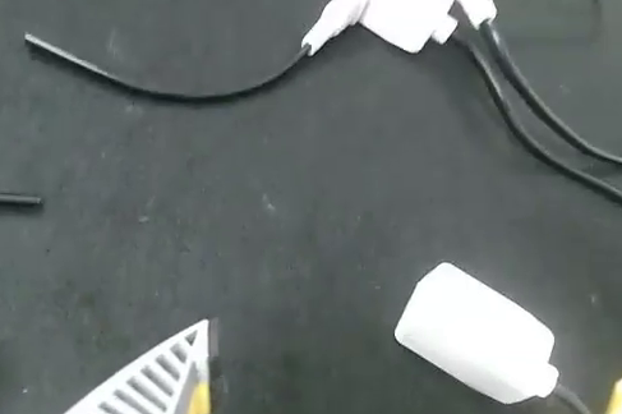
1. Is the width of the white block @ (x=477, y=331) above 64 mm?
no
